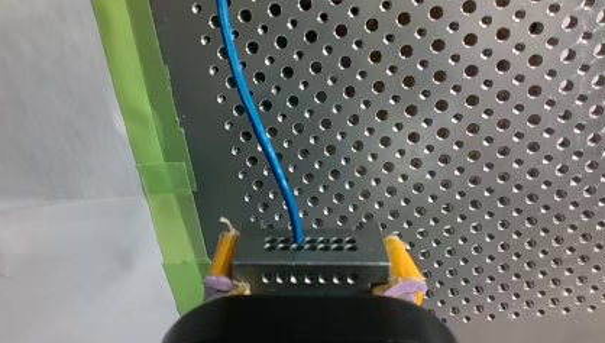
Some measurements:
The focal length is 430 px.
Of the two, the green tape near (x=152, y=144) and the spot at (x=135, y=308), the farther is the spot at (x=135, y=308).
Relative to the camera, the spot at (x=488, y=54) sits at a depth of 28.4 centimeters.
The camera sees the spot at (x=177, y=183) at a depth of 33.4 centimeters.
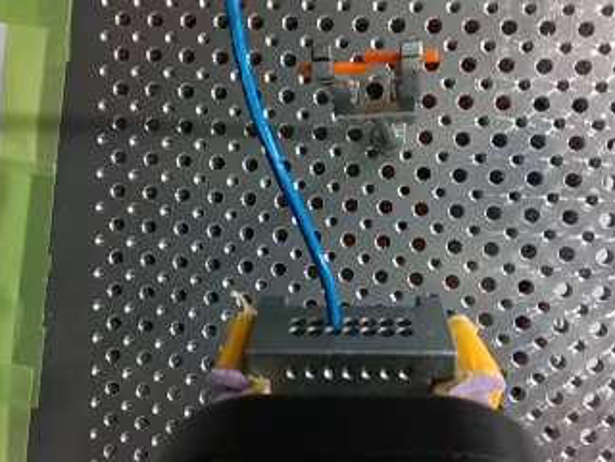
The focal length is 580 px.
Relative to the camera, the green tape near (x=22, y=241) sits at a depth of 36.1 centimeters.
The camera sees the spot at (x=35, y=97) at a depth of 35.7 centimeters.
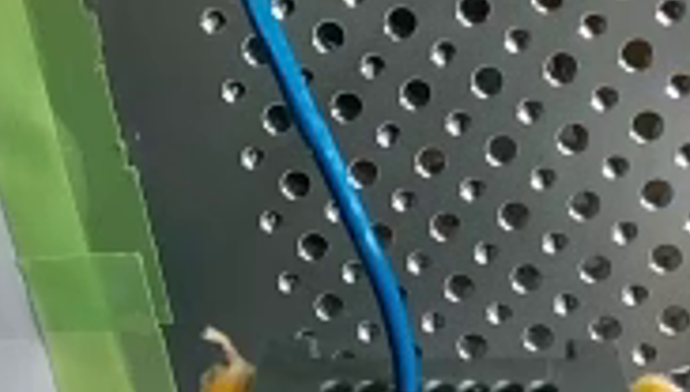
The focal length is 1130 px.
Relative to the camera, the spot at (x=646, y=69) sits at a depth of 29.5 centimeters.
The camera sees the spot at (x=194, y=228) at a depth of 33.5 centimeters.
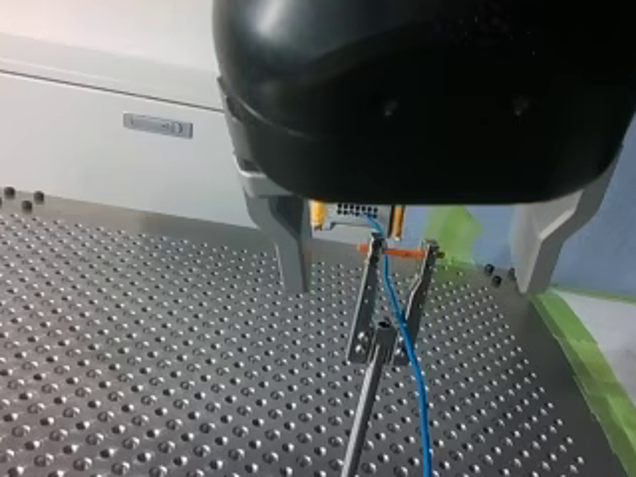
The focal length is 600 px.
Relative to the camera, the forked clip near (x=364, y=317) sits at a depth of 26.3 centimeters.
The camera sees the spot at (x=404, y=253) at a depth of 68.8 centimeters.
